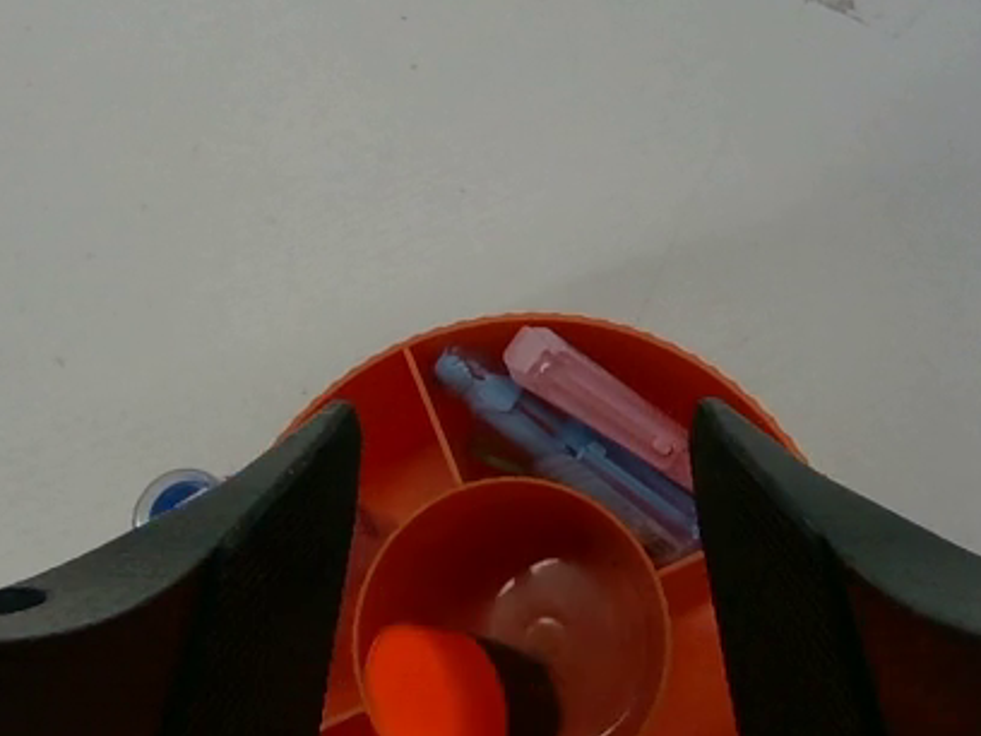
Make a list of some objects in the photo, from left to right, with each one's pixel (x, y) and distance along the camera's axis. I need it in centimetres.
pink plastic pen: [544, 364]; 21.7 cm
blue plastic pen: [660, 511]; 23.8 cm

